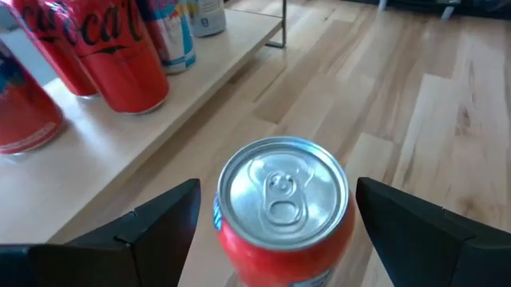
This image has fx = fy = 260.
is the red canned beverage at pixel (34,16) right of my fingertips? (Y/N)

N

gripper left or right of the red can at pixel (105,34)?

Right

